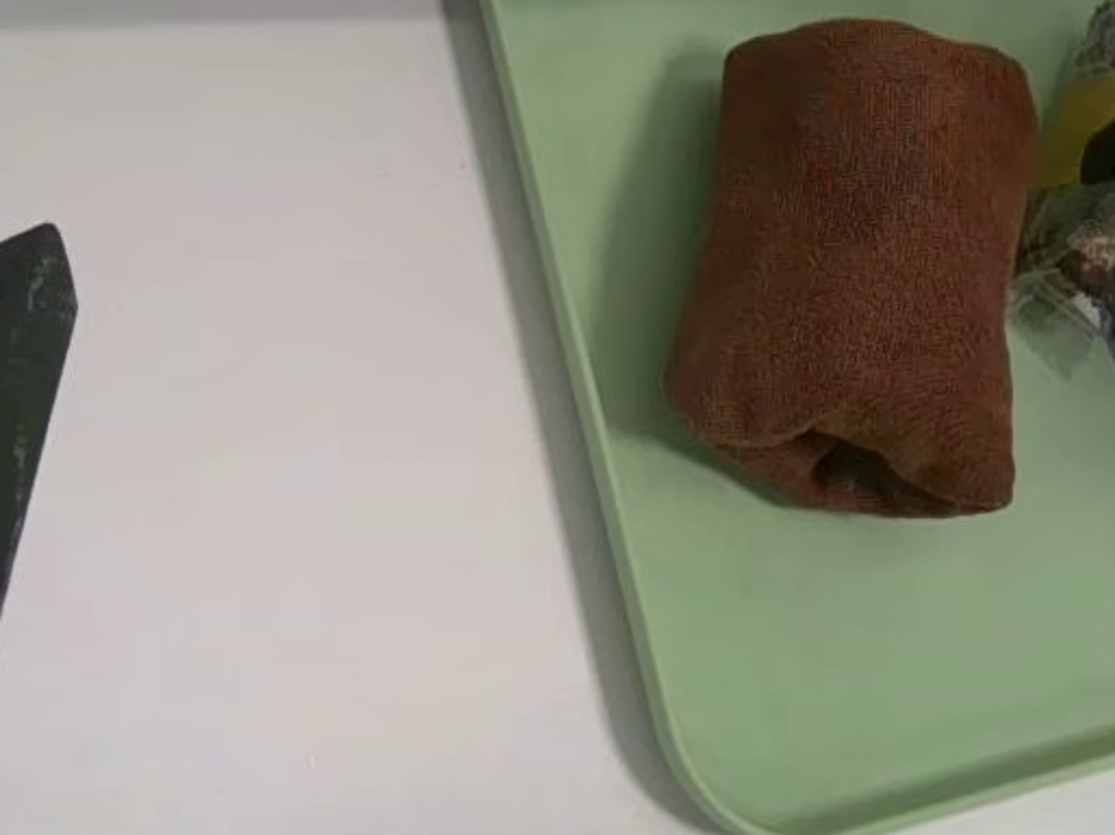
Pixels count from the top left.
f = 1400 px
Is the dark brown terry towel near (838, 352) over 4.9 cm across? (yes/no) -> Yes.
In which horizontal direction must the tray near (896, 666) be translated to be centred in the frame? -> Left.
Regarding the picture, is the dark brown terry towel near (838, 352) down or up from the tray near (896, 666)? -> Up.
To sit in the horizontal centre of the image, should the dark brown terry towel near (838, 352) move right or left? -> Left.
